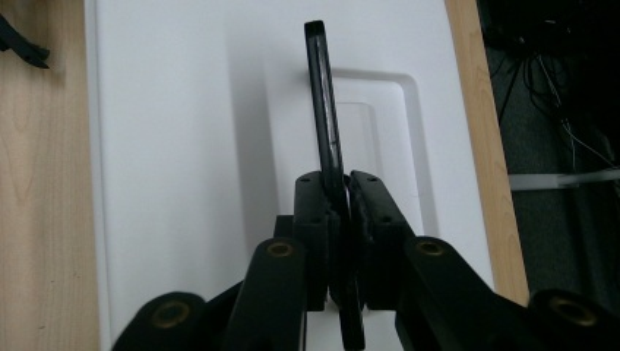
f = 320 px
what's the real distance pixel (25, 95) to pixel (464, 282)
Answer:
11.3 inches
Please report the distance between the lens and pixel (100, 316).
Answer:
8.6 inches
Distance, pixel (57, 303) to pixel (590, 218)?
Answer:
74.9 inches
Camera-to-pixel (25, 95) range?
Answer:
8.6 inches
